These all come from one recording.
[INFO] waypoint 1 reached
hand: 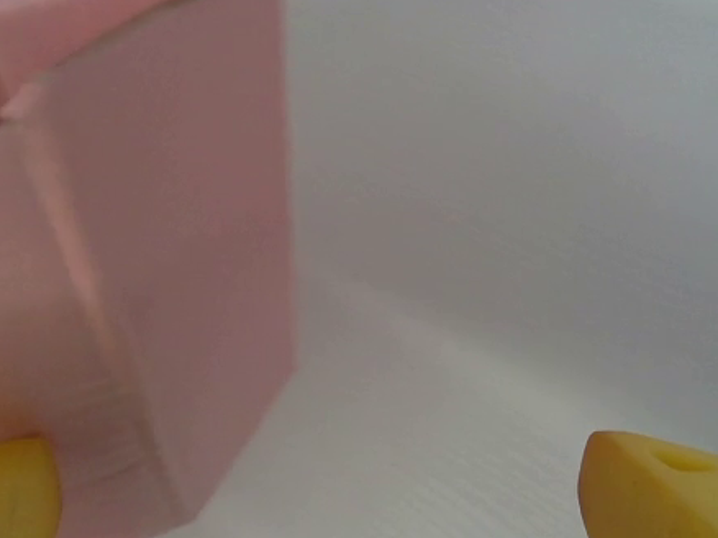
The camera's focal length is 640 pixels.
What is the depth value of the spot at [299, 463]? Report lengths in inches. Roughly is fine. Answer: Close to 10 in.
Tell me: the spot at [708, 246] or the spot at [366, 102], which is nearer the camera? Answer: The spot at [708, 246], by the look of it.
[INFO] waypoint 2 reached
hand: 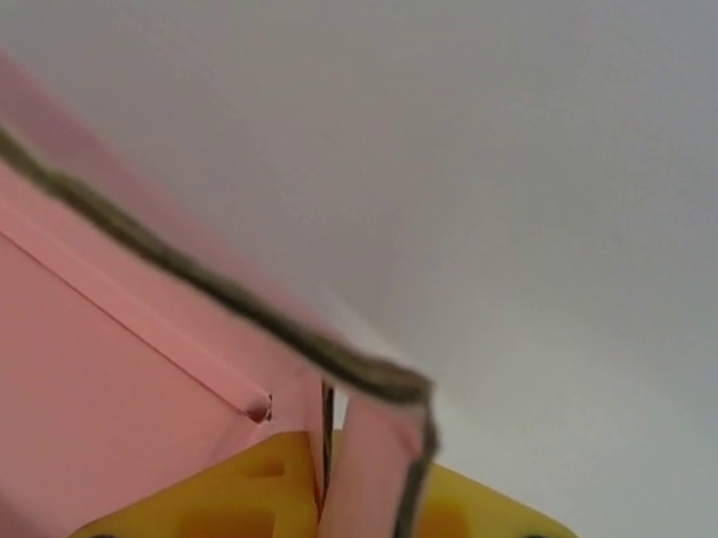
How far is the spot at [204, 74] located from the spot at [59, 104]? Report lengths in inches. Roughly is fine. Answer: roughly 2 in
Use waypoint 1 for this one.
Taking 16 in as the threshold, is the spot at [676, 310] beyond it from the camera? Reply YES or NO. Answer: NO.
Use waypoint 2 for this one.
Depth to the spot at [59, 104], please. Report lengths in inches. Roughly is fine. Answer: Somewhere near 8 in.
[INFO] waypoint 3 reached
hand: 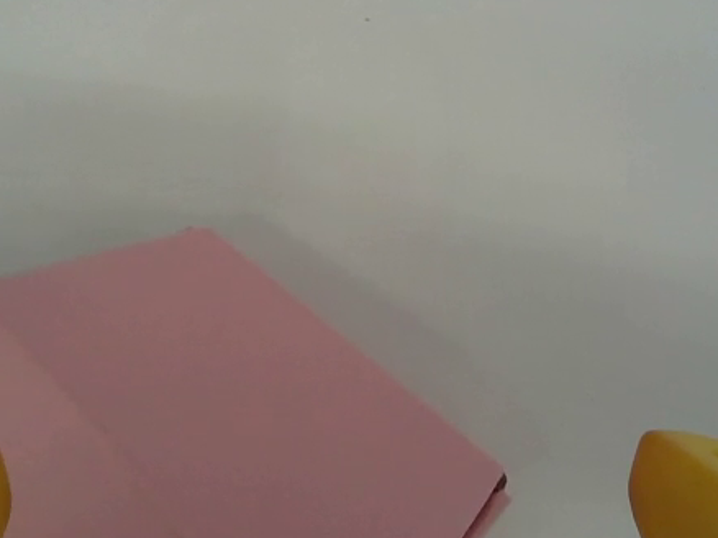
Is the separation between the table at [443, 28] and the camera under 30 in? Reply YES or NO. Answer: YES.
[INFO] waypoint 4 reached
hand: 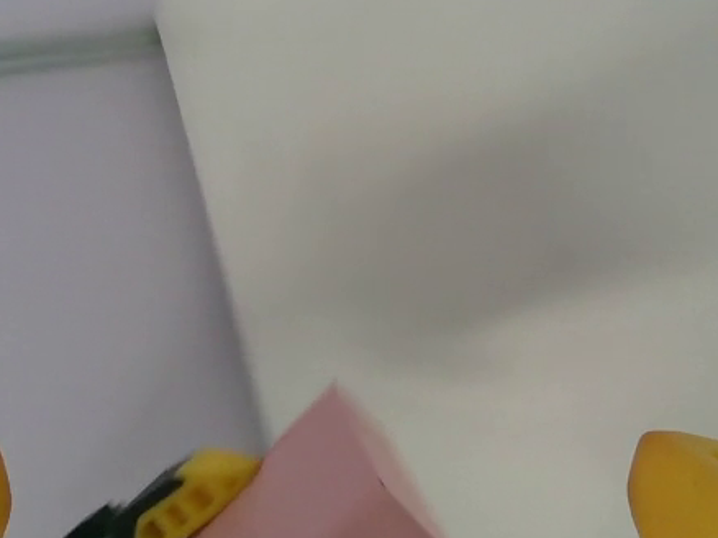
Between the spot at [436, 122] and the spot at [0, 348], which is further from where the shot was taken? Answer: The spot at [0, 348], I'd say.
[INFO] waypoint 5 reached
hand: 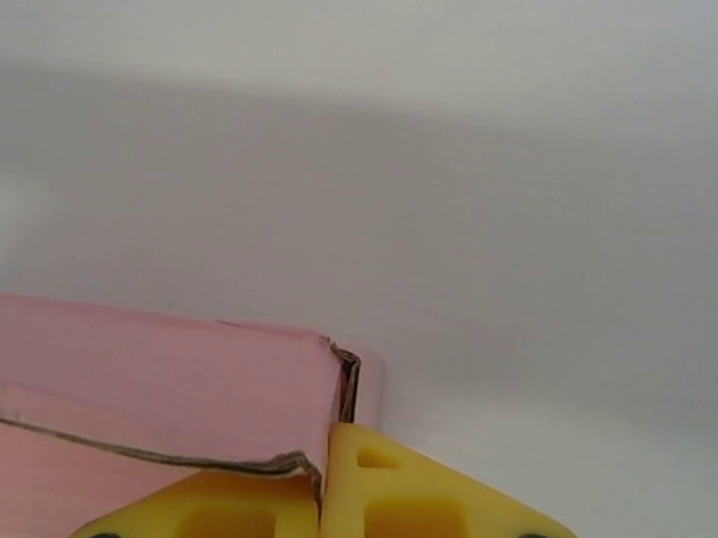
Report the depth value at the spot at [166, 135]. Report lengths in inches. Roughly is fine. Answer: Estimated at 9 in.
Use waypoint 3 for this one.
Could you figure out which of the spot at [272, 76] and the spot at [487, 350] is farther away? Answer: The spot at [272, 76] is further.
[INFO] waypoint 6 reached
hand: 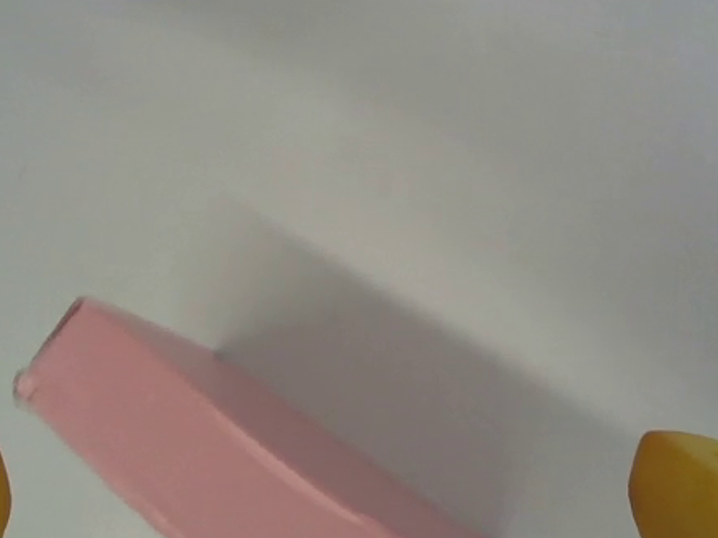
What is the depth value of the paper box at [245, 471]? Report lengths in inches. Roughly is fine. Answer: About 7 in.
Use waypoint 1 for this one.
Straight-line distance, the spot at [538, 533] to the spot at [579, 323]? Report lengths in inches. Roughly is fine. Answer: About 3 in.
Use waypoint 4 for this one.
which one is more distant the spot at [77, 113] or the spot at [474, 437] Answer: I'd go with the spot at [77, 113].
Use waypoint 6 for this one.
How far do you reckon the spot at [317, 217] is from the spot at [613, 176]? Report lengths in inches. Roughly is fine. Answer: Approximately 6 in.
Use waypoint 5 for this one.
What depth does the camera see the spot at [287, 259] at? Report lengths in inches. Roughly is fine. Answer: That's 8 in.
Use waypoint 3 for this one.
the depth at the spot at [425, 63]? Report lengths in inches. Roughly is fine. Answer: Around 13 in.
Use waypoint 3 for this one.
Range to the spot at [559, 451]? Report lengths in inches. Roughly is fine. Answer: It's roughly 10 in from the lens.
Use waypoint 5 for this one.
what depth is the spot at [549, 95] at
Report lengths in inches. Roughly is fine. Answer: The camera is 8 in from the spot at [549, 95].
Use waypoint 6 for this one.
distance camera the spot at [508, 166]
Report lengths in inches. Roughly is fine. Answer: Maybe 12 in.
